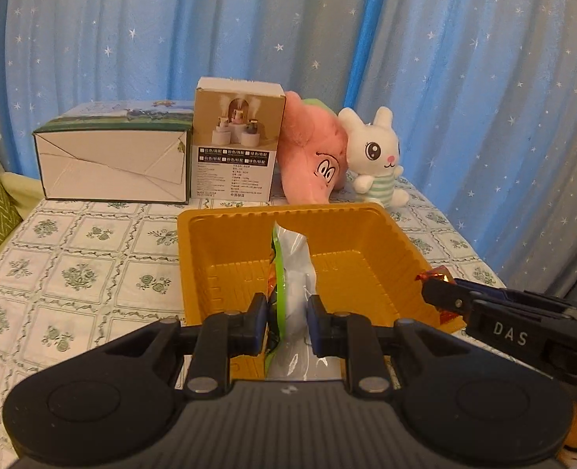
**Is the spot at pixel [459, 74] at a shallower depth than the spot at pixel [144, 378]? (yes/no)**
No.

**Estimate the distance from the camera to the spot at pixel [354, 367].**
6.8cm.

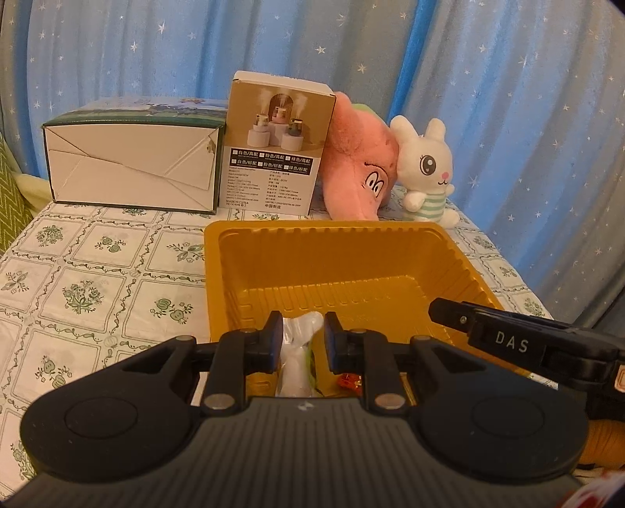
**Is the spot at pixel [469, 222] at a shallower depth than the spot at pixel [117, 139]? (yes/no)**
No.

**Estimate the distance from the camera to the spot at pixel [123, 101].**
37.7cm.

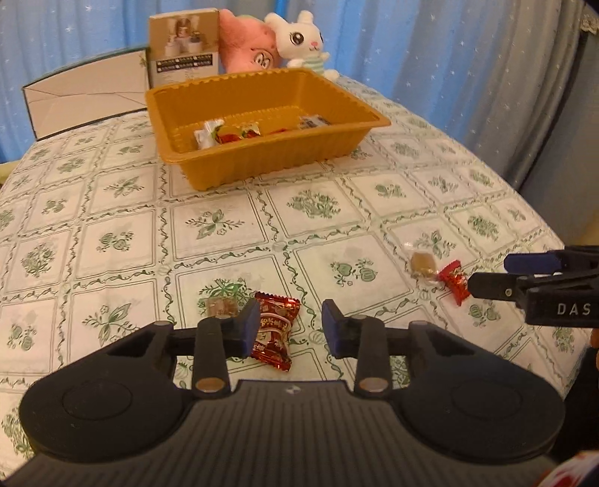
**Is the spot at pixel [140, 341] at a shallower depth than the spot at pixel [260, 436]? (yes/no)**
No.

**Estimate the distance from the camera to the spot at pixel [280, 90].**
41.9cm.

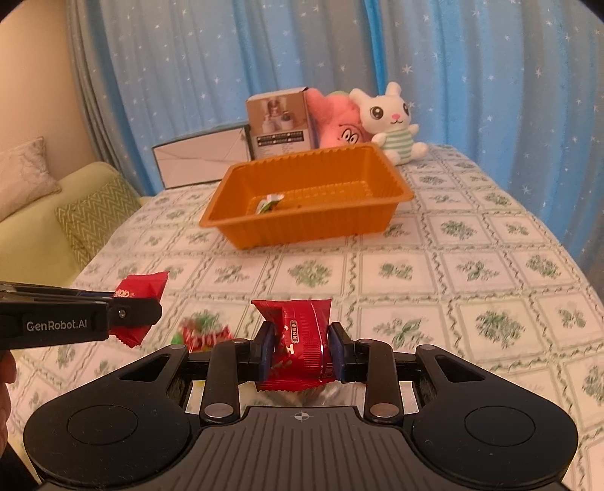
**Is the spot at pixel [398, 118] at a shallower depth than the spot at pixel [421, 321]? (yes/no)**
No.

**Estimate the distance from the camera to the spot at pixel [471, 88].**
58.7cm.

